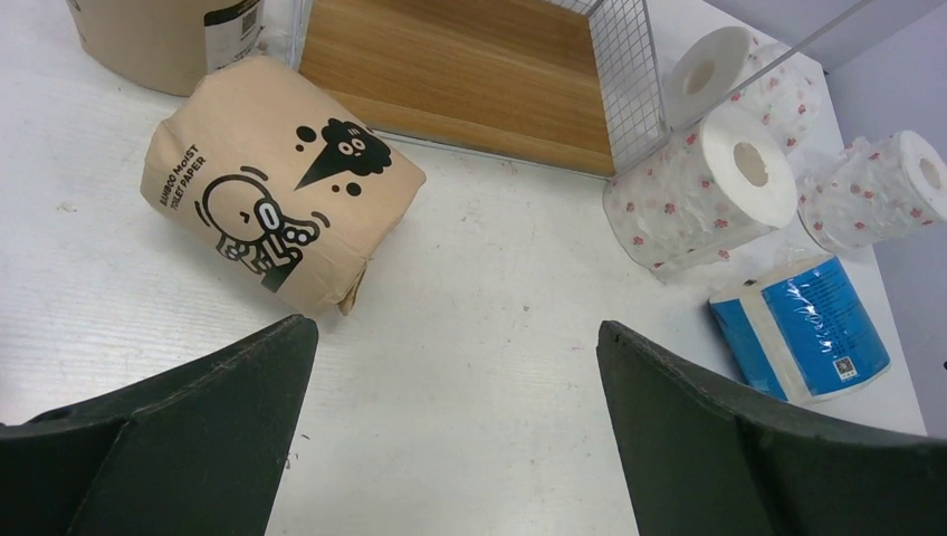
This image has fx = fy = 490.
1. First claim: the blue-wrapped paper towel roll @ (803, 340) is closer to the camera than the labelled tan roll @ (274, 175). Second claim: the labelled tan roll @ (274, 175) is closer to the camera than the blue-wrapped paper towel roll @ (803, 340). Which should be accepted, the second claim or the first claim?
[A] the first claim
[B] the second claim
[B]
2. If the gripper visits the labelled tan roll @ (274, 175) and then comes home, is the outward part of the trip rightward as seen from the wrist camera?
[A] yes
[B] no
[B]
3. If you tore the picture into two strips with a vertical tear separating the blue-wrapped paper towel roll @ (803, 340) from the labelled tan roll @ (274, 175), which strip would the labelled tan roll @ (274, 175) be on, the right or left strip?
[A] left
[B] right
[A]
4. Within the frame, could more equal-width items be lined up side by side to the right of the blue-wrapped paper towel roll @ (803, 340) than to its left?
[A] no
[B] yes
[A]
